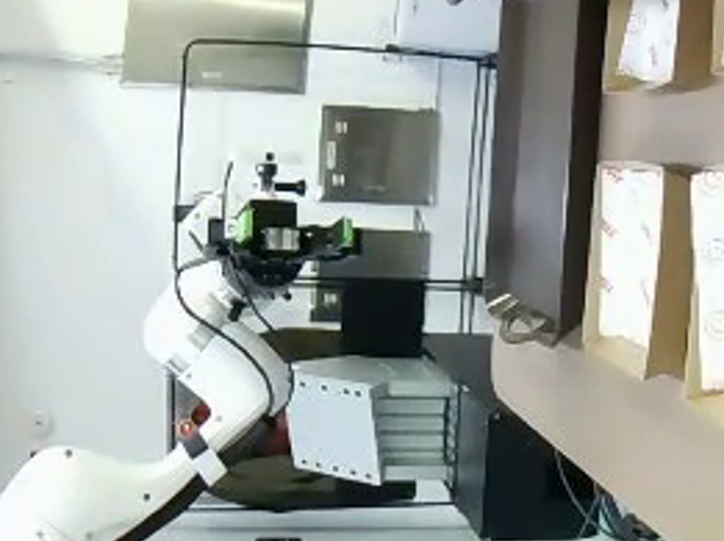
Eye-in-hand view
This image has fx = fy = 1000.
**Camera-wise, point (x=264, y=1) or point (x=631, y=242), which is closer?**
Closer: point (x=631, y=242)

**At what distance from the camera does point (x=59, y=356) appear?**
4.36 m.

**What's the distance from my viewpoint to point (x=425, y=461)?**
Maybe 2.14 m.

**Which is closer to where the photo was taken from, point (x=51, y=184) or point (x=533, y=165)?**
Going with point (x=533, y=165).

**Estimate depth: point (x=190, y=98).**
Estimated at 4.38 m.

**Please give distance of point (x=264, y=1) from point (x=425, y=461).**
It's about 2.83 m.

